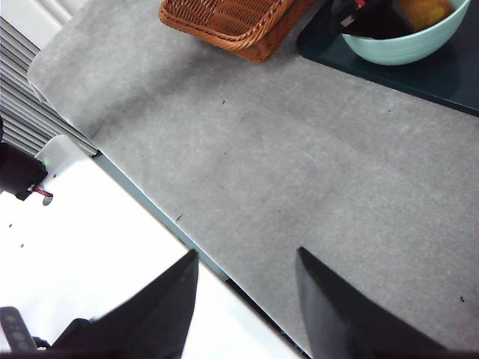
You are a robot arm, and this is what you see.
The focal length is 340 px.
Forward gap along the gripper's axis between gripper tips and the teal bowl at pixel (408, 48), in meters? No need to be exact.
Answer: 0.21 m
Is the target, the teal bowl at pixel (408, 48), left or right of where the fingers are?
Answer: right
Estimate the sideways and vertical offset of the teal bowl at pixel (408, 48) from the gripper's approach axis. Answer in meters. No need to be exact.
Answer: right 0.14 m / up 0.07 m
